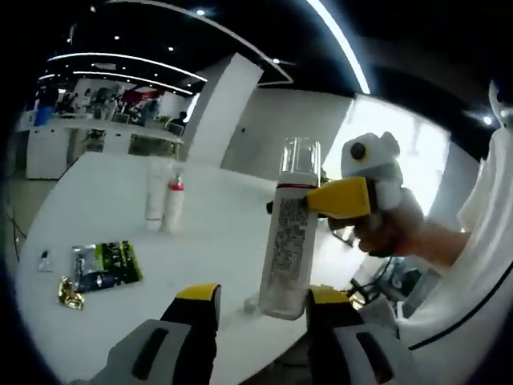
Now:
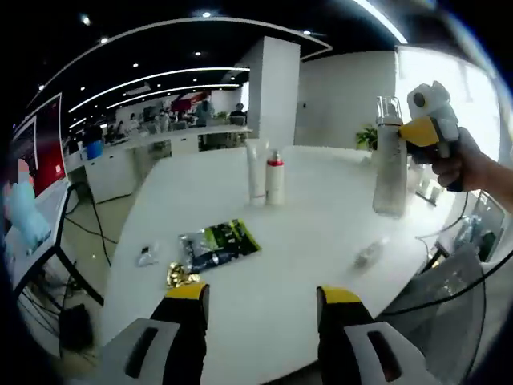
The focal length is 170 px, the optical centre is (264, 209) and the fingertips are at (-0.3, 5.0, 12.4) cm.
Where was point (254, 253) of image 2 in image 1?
[135, 282]
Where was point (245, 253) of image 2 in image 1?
[127, 280]
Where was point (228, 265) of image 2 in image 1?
[110, 290]
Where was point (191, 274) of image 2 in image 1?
[78, 293]
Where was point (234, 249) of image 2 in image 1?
[118, 274]
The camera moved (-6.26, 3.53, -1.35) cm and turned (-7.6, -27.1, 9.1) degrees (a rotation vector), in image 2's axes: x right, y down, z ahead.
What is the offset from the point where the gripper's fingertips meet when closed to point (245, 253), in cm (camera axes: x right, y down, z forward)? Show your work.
Same point in image 1: (127, 280)
Lens distortion: too large to triangulate
Depth ~ 32.0 cm
Right of the camera ~ -3.7 cm
Down from the camera ~ 8.5 cm
From the fingertips = (right, down, depth) - fingertips = (-3.7, 8.5, 32.0) - (-0.3, 5.0, 12.4) = (-3.4, 3.5, 19.6) cm
Between the fingers? no
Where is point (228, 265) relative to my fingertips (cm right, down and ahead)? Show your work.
Same point in image 1: (110, 290)
Lens distortion: too large to triangulate
Depth ~ 29.8 cm
Right of the camera ~ -6.8 cm
Down from the camera ~ 10.3 cm
From the fingertips = (right, down, depth) - fingertips = (-6.8, 10.3, 29.8) - (-0.3, 5.0, 12.4) = (-6.5, 5.3, 17.4) cm
Between the fingers? no
